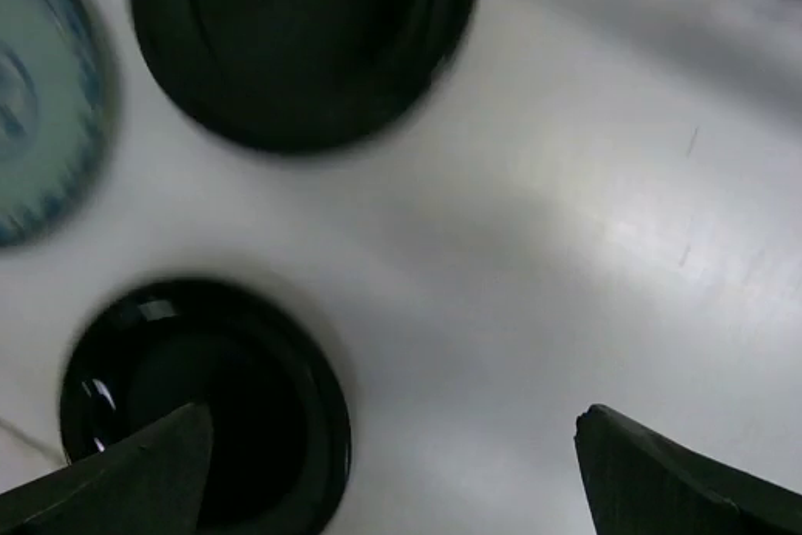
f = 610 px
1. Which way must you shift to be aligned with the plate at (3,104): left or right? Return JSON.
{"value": "left"}
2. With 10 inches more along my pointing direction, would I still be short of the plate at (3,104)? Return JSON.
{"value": false}
